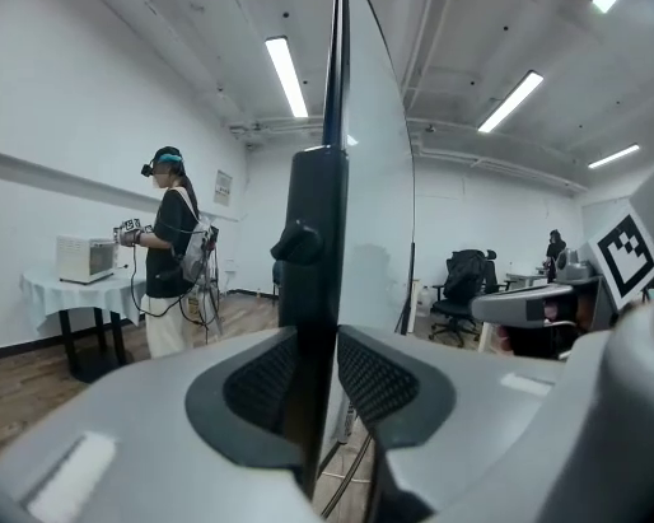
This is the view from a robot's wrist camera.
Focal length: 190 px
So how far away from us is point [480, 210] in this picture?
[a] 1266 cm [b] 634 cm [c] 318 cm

c

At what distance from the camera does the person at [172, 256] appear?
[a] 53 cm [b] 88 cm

b

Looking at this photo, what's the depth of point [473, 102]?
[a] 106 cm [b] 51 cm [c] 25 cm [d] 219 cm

d

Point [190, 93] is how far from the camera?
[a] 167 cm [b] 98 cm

a

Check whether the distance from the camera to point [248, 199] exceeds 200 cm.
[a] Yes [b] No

a

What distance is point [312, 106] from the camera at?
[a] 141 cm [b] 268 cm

b

